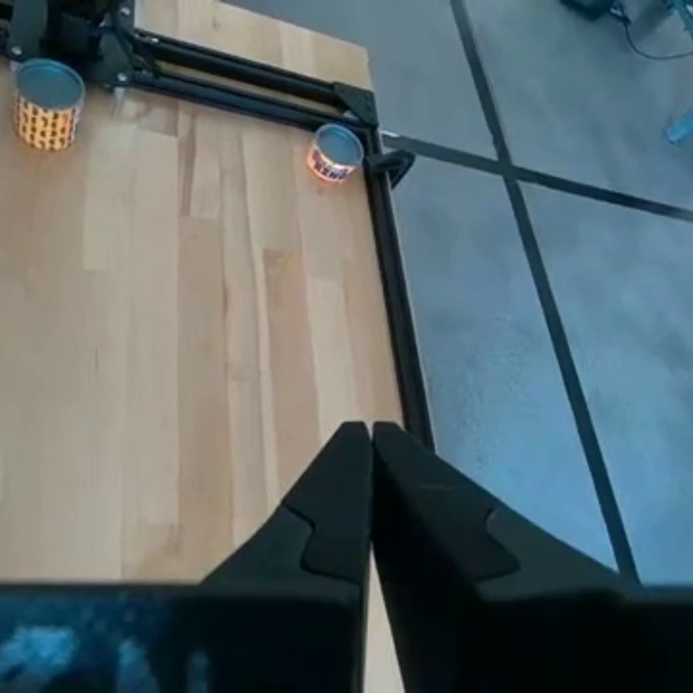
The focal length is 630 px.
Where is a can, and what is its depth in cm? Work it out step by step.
Location: (49, 79)
Edge pixels: (49, 60), (49, 149)
Size in the image = 149 - 60 = 89 px
Real size ≈ 8.4 cm
Distance = focal length · real size / size in the image = 630 · 8.4 / 89 = 59.5 cm
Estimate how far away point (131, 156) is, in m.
0.674
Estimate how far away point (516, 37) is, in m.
2.913
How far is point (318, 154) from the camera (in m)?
0.752
